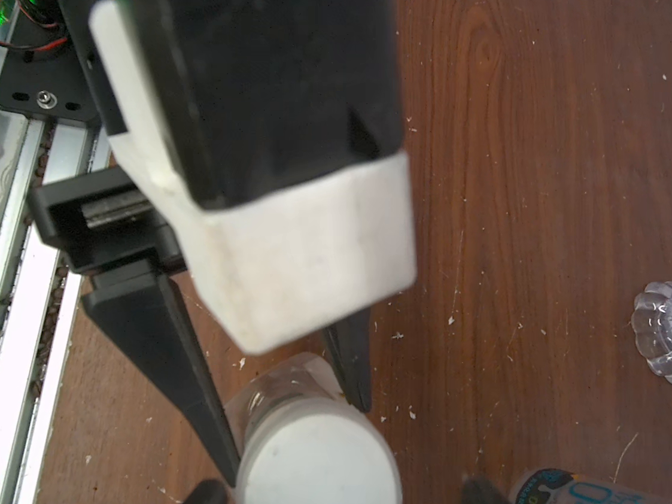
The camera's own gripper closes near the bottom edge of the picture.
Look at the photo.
Input: How far is the fingertip position from the white cap at (x=318, y=480)? Tell me briefly.
Output: 0.7cm, roughly.
